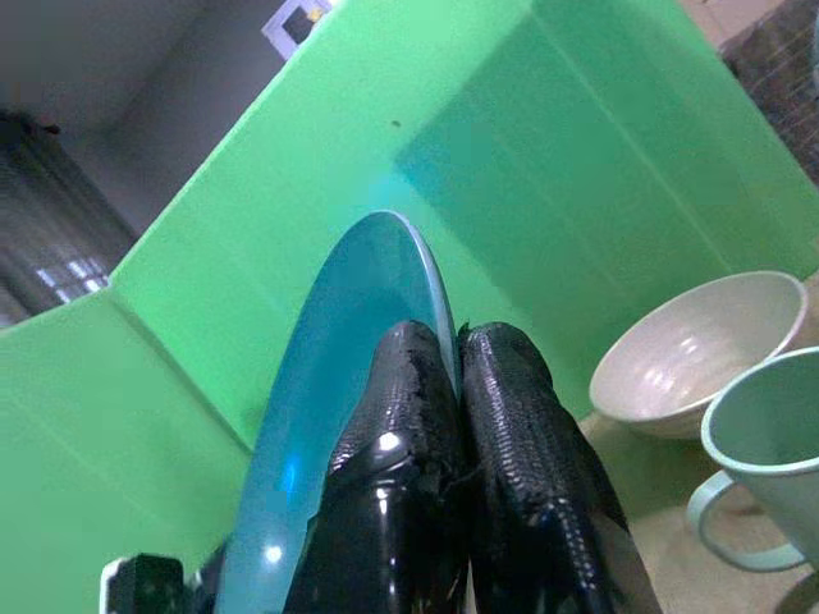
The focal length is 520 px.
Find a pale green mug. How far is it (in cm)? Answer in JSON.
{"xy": [760, 425], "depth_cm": 26.9}
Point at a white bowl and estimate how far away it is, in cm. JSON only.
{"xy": [658, 377], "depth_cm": 42.6}
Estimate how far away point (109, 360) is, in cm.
61.3
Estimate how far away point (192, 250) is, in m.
0.594
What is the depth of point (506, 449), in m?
0.062
